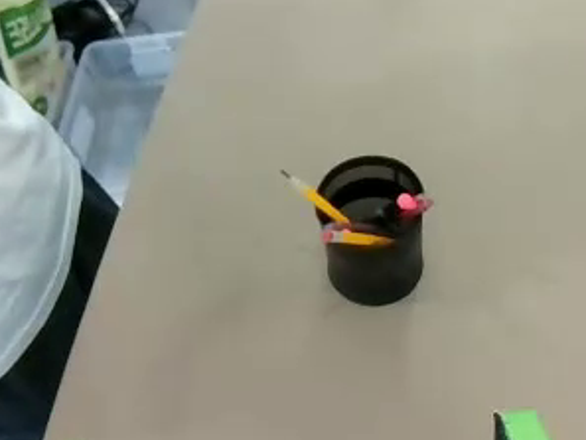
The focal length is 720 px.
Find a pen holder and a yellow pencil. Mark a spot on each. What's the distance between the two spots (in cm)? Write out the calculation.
Pen holder: at (369, 273), depth ≈ 55.2 cm
Yellow pencil: at (312, 194), depth ≈ 53.4 cm
Offset in the image plane ≈ 7.5 cm
Depth offset = 55.2 - 53.4 = 1.8 cm
Straight-line distance = √(offset in the image plane² + depth offset²) = √(7.5² + 1.8²) = 7.7 cm
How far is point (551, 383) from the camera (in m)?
0.536
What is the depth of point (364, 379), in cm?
56.4
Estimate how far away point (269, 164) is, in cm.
68.5
